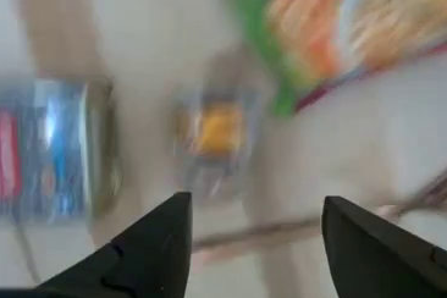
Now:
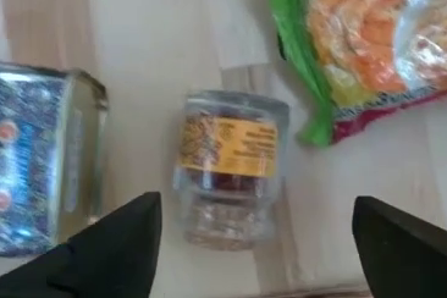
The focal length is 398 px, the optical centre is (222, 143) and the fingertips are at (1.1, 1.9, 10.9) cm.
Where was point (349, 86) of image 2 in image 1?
[305, 67]
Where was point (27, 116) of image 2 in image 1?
[57, 119]
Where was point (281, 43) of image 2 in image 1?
[250, 33]
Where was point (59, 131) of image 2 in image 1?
[81, 128]
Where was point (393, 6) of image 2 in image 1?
[335, 0]
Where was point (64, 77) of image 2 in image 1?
[80, 88]
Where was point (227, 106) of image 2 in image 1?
[207, 95]
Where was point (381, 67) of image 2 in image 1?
[328, 52]
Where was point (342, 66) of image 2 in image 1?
[298, 52]
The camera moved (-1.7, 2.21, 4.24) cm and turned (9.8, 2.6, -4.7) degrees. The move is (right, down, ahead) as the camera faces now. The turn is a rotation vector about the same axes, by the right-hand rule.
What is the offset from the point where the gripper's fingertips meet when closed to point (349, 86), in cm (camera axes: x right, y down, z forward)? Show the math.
Match in image 1: (305, 67)
Lens distortion: small
Without the rotation = (305, 67) rotated by (-9.8, -2.6, 4.7) degrees = (288, 142)
Disparity in x = 288 - 349 = -61 px
Pixels from centre = 288 - 222 = 66 px
Depth = (focal length * move right - pixels from centre * move ahead) / disparity = (398 * (-1.7) - 66 * 4.24) / (-61) = (-676.6 - 279.84) / (-61) = -956.44 / (-61) = 15.7 cm
Right of the camera = (x - centre x) * depth / focal length = (349 - 222) * 15.7 / 398 = 5.0 cm
Down from the camera = (y - centre y) * depth / focal length = (86 - 143) * 15.7 / 398 = -2.2 cm
From the fingertips = (right, down, depth) - fingertips = (5.0, -2.2, 15.7) - (1.1, 1.9, 10.9) = (3.9, -4.1, 4.8) cm
Would closing now pinch that exact spot? no
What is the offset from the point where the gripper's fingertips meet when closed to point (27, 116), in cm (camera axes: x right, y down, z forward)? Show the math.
Match in image 1: (57, 119)
Lens distortion: small
Without the rotation = (57, 119) rotated by (-9.8, -2.6, 4.7) degrees = (35, 173)
Disparity in y = 173 - 116 = 57 px
Pixels from centre = 173 - 143 = 30 px
Depth = (focal length * move down - pixels from centre * move ahead) / disparity = (398 * 2.21 - 30 * 4.24) / 57 = (879.58 - 127.2) / 57 = 752.38 / 57 = 13.2 cm
Right of the camera = (x - centre x) * depth / focal length = (27 - 222) * 13.2 / 398 = -6.5 cm
Down from the camera = (y - centre y) * depth / focal length = (116 - 143) * 13.2 / 398 = -0.9 cm
From the fingertips = (right, down, depth) - fingertips = (-6.5, -0.9, 13.2) - (1.1, 1.9, 10.9) = (-7.6, -2.8, 2.3) cm
Would closing now pinch that exact spot? no
